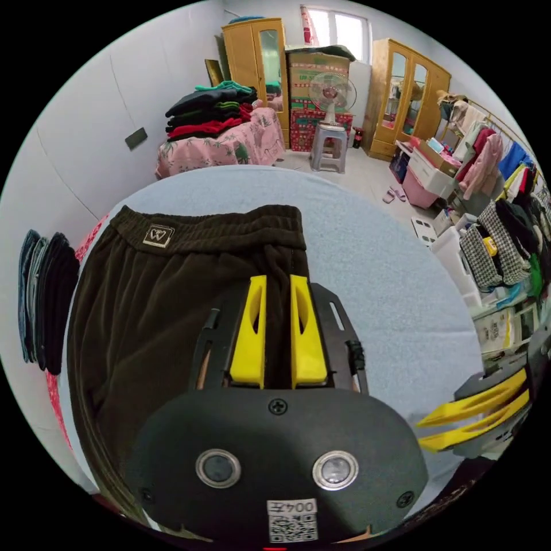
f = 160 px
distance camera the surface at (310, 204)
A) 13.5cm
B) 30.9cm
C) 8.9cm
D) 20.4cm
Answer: D) 20.4cm
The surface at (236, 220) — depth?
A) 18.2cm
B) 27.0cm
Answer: A) 18.2cm
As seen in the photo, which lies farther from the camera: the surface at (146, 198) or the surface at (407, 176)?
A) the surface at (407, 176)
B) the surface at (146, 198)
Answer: A) the surface at (407, 176)
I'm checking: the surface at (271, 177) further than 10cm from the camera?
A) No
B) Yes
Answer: B) Yes
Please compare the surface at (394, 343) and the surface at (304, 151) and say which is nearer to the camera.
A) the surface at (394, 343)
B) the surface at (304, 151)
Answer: A) the surface at (394, 343)
